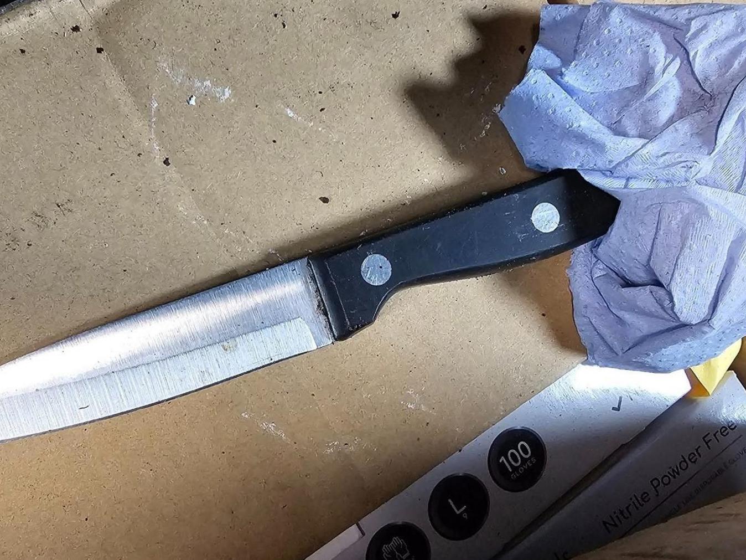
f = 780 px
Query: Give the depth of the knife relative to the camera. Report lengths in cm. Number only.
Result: 21.2
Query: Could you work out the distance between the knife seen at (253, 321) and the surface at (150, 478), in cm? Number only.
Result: 5.5
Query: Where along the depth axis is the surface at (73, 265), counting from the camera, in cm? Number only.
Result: 21.8
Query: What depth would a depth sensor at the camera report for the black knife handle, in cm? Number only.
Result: 20.9
